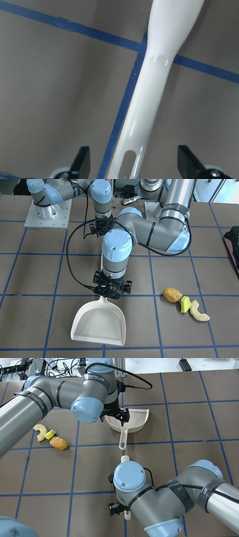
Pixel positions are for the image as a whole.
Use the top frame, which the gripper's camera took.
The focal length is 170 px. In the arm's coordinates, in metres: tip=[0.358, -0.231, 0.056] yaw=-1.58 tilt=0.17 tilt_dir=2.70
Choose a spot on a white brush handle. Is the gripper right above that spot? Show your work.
White brush handle: pixel (149, 100)
Going straight down, the gripper lands at: (133, 153)
Error right in the picture ~ 0.014 m
Error up in the picture ~ 0.053 m
Picture right, in the arm's axes = (cos(yaw), sin(yaw)) = (cos(-1.58), sin(-1.58)) = (-0.009, -1.000)
Picture up, in the arm's axes = (-sin(yaw), cos(yaw)) = (1.000, -0.009)
Move = error right * picture right + error up * picture up = 0.014 * (-0.009, -1.000) + 0.053 * (1.000, -0.009) = (0.053, -0.014) m
Target = tip + move = (0.358, -0.231) + (0.053, -0.014) = (0.411, -0.245) m
Distance to move = sqrt(0.053**2 + (-0.014)**2) = 0.055 m
Lined up (within 0.02 m)? 0.055 >= 0.02, so no
